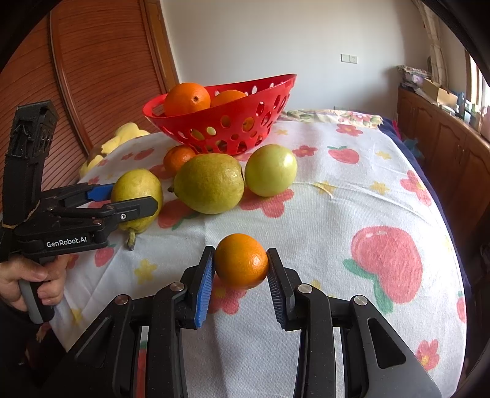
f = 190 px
[request] Identify whichever of the small orange seen at (241,260) and the pear seen at (135,187) lies farther from the camera.
a: the pear b: the small orange
[reply] a
[request] Would the small orange seen at (241,260) go between two walls 52 mm apart?
a: Yes b: No
[reply] a
